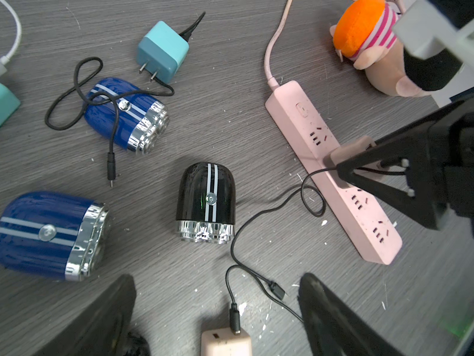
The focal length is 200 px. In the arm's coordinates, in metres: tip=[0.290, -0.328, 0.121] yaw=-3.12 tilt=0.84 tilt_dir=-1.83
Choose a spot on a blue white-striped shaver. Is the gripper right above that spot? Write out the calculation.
Blue white-striped shaver: pixel (49, 233)
Spot straight below the gripper: (181, 265)
Error right in the picture ~ -0.097 m
Error up in the picture ~ 0.025 m
Picture right, in the arm's axes = (cos(yaw), sin(yaw)) = (cos(-3.12), sin(-3.12)) = (-1.000, -0.022)
Picture up, in the arm's axes = (-sin(yaw), cos(yaw)) = (0.022, -1.000)
Move = error right * picture right + error up * picture up = -0.097 * (-1.000, -0.022) + 0.025 * (0.022, -1.000) = (0.098, -0.023) m
Goal = tip + move = (0.290, -0.328) + (0.098, -0.023) = (0.388, -0.351) m
Length of the move = sqrt(0.098**2 + (-0.023)**2) = 0.101 m
Lined up (within 0.02 m)? 0.101 >= 0.02, so no
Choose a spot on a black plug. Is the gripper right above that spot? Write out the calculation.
Black plug: pixel (234, 314)
Spot straight below the gripper: (181, 265)
Error right in the picture ~ 0.048 m
Error up in the picture ~ -0.038 m
Picture right, in the arm's axes = (cos(yaw), sin(yaw)) = (cos(-3.12), sin(-3.12)) = (-1.000, -0.022)
Picture up, in the arm's axes = (-sin(yaw), cos(yaw)) = (0.022, -1.000)
Move = error right * picture right + error up * picture up = 0.048 * (-1.000, -0.022) + (-0.038) * (0.022, -1.000) = (-0.049, 0.037) m
Goal = tip + move = (0.290, -0.328) + (-0.049, 0.037) = (0.241, -0.291) m
Length of the move = sqrt((-0.049)**2 + 0.037**2) = 0.061 m
Lined up (within 0.02 m)? 0.061 >= 0.02, so no
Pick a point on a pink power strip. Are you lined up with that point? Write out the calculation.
Pink power strip: pixel (365, 223)
Spot straight below the gripper: (181, 265)
Error right in the picture ~ 0.207 m
Error up in the picture ~ 0.038 m
Picture right, in the arm's axes = (cos(yaw), sin(yaw)) = (cos(-3.12), sin(-3.12)) = (-1.000, -0.022)
Picture up, in the arm's axes = (-sin(yaw), cos(yaw)) = (0.022, -1.000)
Move = error right * picture right + error up * picture up = 0.207 * (-1.000, -0.022) + 0.038 * (0.022, -1.000) = (-0.206, -0.043) m
Goal = tip + move = (0.290, -0.328) + (-0.206, -0.043) = (0.084, -0.371) m
Length of the move = sqrt((-0.206)**2 + (-0.043)**2) = 0.210 m
Lined up (within 0.02 m)? 0.210 >= 0.02, so no
